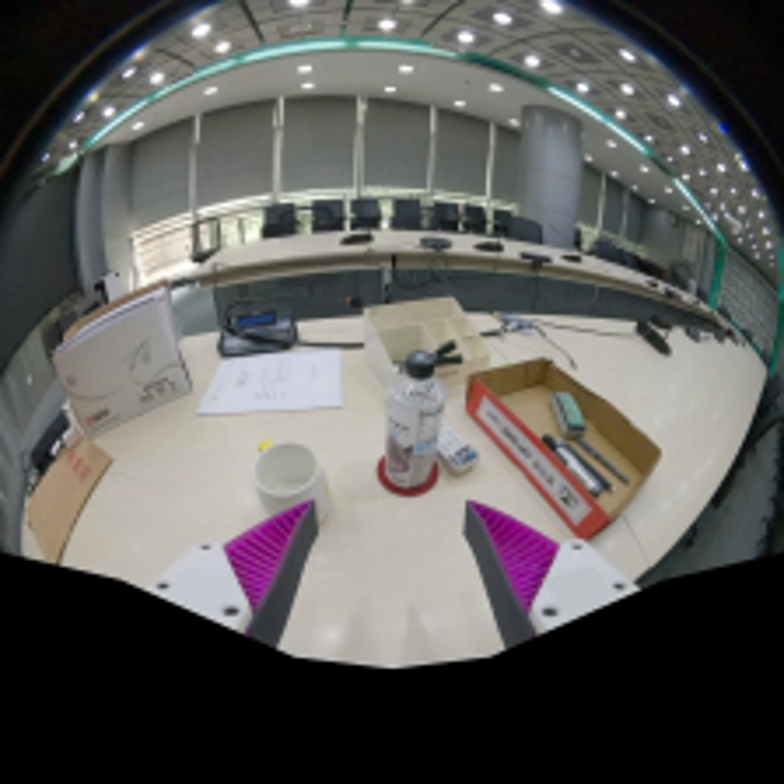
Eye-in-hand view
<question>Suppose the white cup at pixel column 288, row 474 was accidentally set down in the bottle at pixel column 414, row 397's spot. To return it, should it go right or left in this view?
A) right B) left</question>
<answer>B) left</answer>
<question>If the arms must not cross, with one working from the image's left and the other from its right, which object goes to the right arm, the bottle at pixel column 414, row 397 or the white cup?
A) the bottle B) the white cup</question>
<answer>A) the bottle</answer>
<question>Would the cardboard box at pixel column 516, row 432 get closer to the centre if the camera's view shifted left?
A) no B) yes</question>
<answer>A) no</answer>
